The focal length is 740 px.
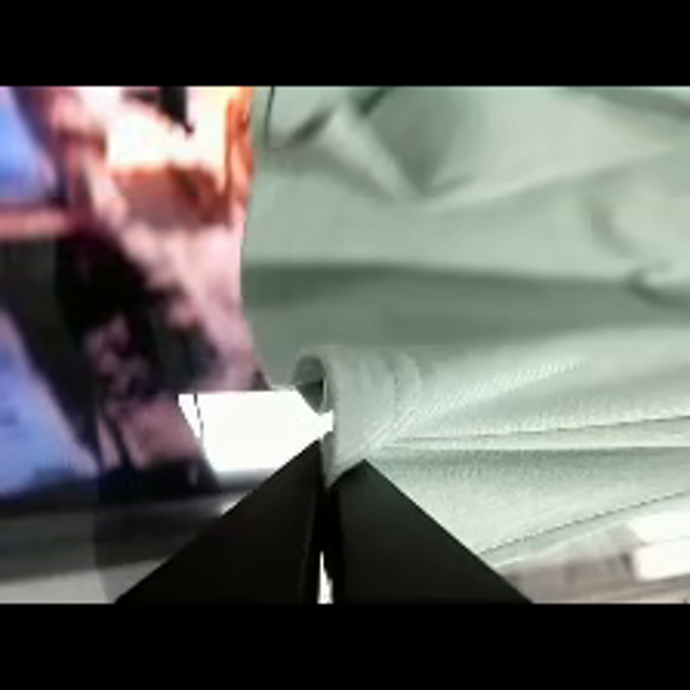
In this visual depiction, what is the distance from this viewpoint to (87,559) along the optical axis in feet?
0.997

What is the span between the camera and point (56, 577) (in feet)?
1.001
